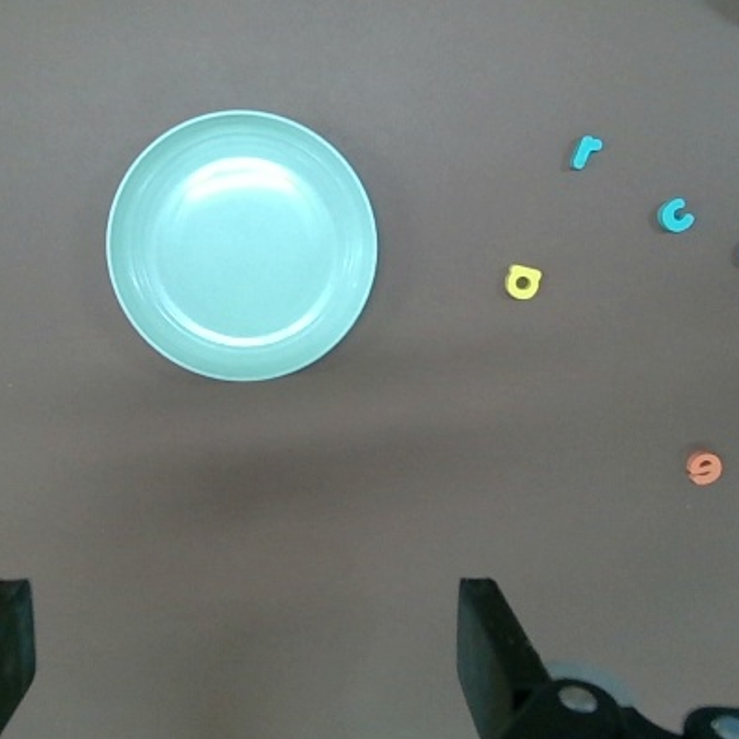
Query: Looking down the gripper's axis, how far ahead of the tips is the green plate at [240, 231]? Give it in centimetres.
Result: ~39 centimetres
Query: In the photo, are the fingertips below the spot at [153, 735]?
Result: no
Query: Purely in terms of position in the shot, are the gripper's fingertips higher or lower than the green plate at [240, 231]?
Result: lower
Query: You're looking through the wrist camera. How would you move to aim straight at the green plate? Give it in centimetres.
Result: left by 3 centimetres / up by 10 centimetres
